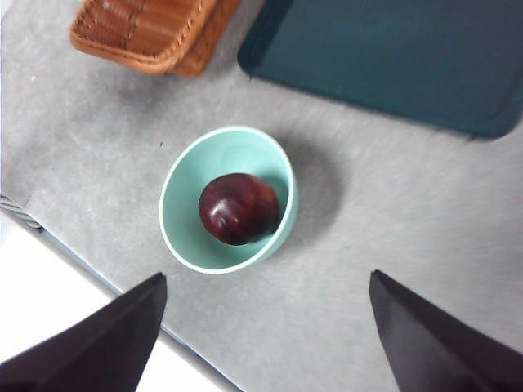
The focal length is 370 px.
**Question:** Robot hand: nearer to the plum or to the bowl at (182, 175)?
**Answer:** the plum

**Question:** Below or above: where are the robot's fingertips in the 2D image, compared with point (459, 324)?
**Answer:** above

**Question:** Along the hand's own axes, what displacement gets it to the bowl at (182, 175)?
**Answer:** left by 7.4 cm, down by 2.8 cm, forward by 19.9 cm

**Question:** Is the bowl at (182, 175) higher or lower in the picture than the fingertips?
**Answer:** higher

